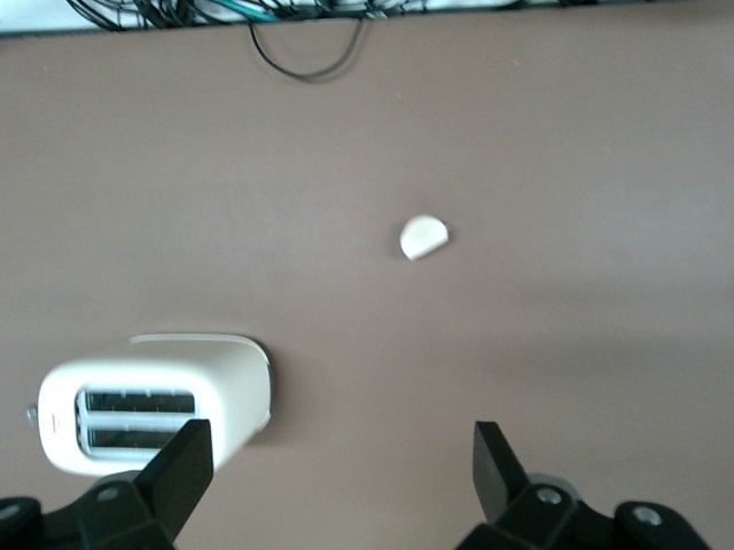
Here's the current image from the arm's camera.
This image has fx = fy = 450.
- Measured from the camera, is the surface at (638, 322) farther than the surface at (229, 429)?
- Yes.
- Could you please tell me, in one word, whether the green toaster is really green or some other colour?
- White
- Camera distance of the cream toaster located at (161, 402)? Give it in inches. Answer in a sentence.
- The photo places the cream toaster located at (161, 402) at a depth of 19.7 inches.
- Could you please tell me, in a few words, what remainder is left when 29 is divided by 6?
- A remainder of five
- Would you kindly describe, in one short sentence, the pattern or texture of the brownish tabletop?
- It looks plain and mostly smooth, with a few tiny pale specks.
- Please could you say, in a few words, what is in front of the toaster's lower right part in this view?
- A black gripper finger
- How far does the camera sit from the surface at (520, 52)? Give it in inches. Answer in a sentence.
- Looking through the camera, the surface at (520, 52) is about 22.2 inches away.
